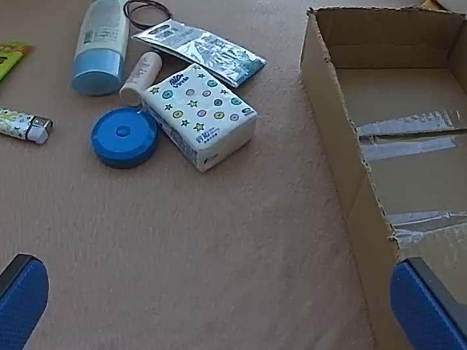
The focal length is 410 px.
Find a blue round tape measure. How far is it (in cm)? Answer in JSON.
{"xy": [124, 133], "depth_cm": 29.5}
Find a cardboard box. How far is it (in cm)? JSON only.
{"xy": [452, 167], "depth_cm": 28.6}
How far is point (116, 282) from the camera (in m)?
0.240
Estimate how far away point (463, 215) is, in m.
0.259
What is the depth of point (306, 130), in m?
0.314
